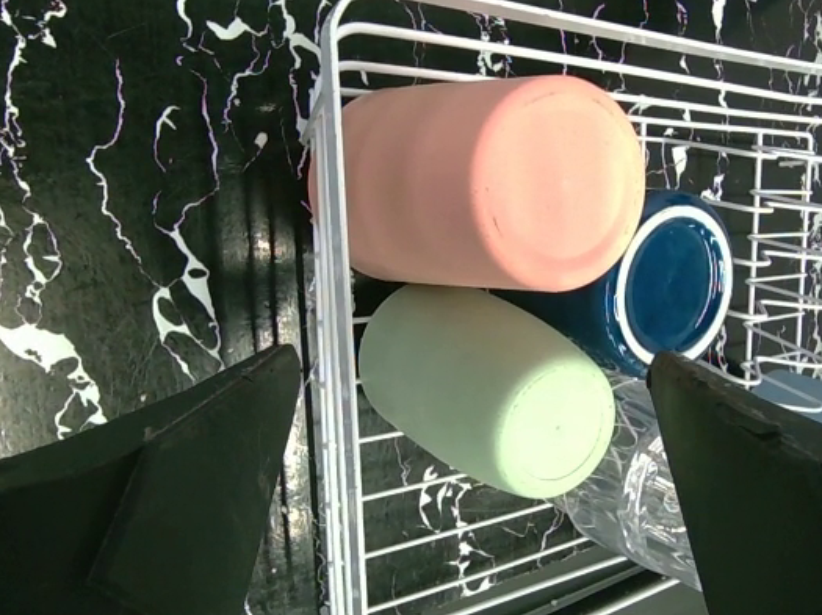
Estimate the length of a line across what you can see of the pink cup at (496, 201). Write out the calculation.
Actual size: about 5.8 cm
Endpoints: (489, 81), (501, 287)
Size in pixels = sqrt((501 - 489)^2 + (287 - 81)^2) = 206 px
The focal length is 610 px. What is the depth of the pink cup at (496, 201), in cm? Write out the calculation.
Depth = focal length * actual size / size in pixels = 610 * 5.8 / 206 = 17.2 cm
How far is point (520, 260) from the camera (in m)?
0.167
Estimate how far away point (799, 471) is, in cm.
8.3
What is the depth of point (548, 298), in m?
0.271
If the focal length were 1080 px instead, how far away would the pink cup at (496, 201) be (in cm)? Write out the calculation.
Depth = focal length * actual size / size in pixels = 1080 * 5.8 / 206 = 30.4 cm
